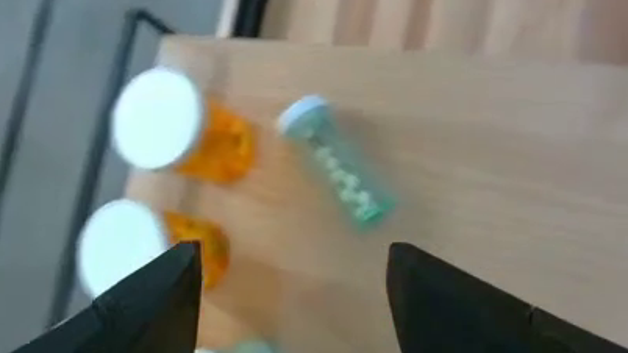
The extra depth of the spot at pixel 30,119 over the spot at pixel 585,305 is 1440 mm.
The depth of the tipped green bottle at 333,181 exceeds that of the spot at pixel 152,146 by 42 mm.
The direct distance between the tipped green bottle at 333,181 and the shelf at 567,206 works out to 98 mm.
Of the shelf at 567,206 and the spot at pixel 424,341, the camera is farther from the shelf at 567,206.
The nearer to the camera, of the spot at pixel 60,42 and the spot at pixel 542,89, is the spot at pixel 542,89.
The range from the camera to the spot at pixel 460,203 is 227 mm.
